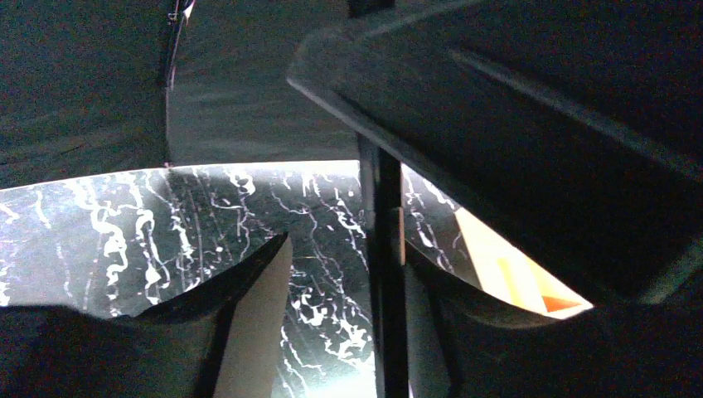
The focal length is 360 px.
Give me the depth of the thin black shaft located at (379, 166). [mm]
86 mm
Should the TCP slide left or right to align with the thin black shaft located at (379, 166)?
right
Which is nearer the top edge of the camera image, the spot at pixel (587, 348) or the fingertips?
the fingertips
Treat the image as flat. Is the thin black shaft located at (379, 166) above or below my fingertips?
above
